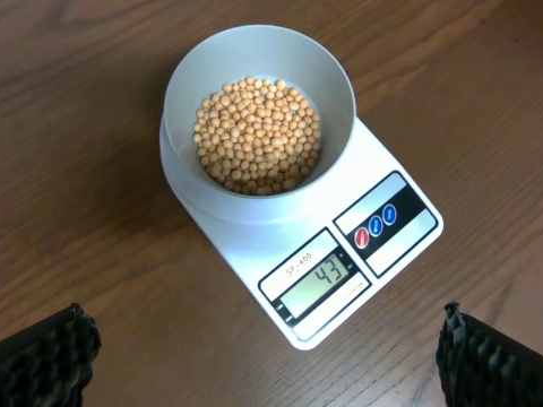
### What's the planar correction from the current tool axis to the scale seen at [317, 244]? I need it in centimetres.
Right by 3.5 centimetres; down by 7.5 centimetres

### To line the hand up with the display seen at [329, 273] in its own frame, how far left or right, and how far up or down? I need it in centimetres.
Right by 4.4 centimetres; down by 9.3 centimetres

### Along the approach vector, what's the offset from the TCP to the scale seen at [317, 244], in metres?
0.161 metres

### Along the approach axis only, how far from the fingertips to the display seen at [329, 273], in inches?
5.9 inches

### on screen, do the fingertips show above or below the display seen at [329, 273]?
Below

